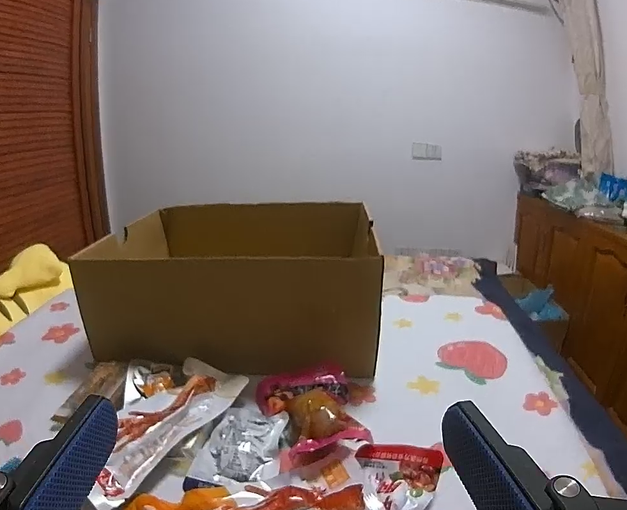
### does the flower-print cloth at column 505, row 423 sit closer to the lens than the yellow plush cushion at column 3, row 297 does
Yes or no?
Yes

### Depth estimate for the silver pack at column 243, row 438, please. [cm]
26.5

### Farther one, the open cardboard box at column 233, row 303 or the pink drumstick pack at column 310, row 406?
open cardboard box

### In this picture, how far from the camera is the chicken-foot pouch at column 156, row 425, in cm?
26.2

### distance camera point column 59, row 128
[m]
1.104

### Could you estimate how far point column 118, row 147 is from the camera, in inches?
86.9

